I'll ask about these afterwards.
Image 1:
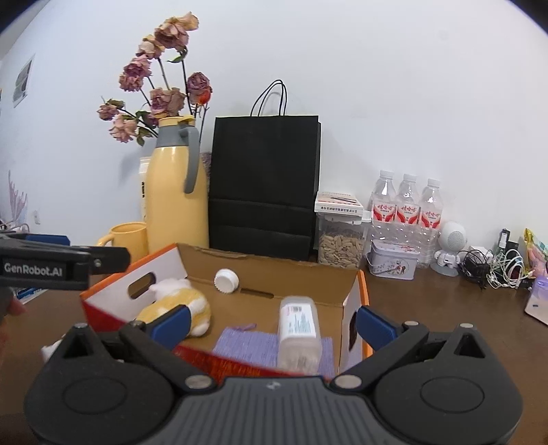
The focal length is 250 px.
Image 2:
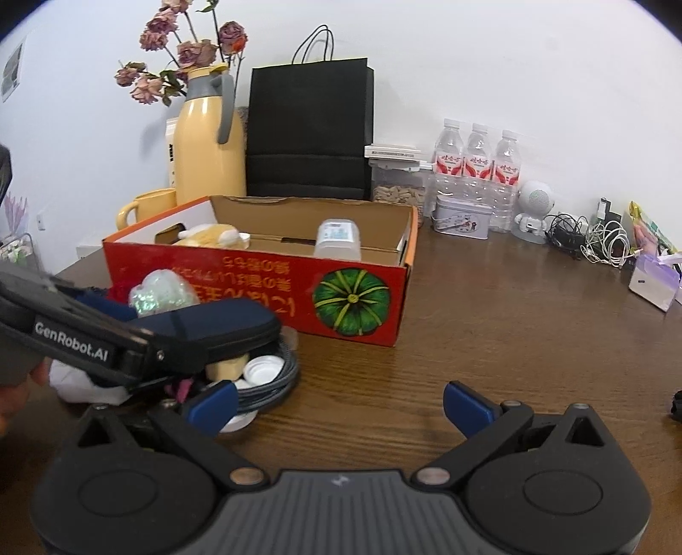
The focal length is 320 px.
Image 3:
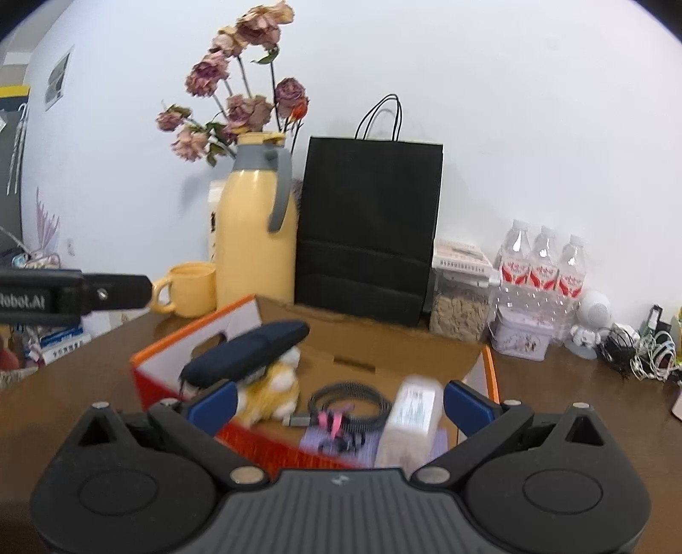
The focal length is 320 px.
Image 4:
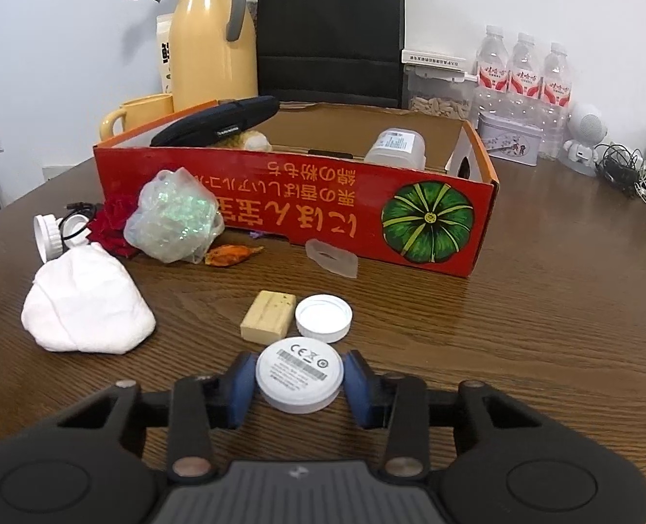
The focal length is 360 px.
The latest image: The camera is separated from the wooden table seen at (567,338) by 19.0 cm.
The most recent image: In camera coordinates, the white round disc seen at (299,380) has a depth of 15.5 cm.
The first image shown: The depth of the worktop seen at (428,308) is 39.9 cm.
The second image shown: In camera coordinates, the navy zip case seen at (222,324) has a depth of 19.6 cm.
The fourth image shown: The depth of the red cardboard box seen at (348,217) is 23.8 cm.
